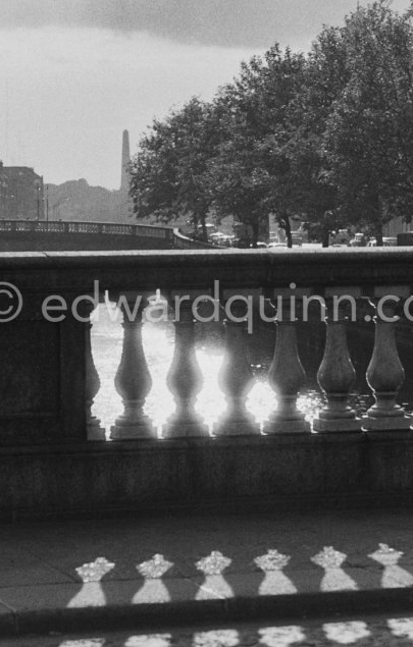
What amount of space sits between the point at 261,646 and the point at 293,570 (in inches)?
29.3

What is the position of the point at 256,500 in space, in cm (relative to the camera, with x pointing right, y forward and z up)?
(22, 708, -79)

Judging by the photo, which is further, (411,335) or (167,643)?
(411,335)

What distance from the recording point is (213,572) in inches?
230

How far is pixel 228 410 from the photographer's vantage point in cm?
717

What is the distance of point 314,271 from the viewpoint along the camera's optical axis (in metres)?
7.31

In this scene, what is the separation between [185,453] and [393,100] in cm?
4369

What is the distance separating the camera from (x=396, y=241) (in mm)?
79722

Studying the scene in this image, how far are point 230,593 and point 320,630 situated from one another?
357mm

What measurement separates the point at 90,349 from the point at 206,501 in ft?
2.78

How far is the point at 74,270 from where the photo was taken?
7000 millimetres

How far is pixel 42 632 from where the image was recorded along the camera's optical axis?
531 centimetres

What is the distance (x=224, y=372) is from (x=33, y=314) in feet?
2.98

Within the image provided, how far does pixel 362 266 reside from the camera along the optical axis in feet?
24.1

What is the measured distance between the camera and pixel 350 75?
58.6 metres

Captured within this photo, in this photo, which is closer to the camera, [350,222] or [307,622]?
[307,622]

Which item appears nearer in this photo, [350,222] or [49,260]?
[49,260]

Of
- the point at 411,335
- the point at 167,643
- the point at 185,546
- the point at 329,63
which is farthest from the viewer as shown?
the point at 329,63

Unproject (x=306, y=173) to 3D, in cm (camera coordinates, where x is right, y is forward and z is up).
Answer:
(383, 6129, 574)

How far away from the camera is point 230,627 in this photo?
5380 millimetres

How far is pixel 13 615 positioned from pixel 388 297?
9.19 feet

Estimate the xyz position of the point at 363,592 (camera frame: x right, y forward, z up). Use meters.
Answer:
(0.55, 5.56, -0.94)

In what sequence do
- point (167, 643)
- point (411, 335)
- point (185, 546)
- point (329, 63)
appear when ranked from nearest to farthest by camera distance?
1. point (167, 643)
2. point (185, 546)
3. point (411, 335)
4. point (329, 63)
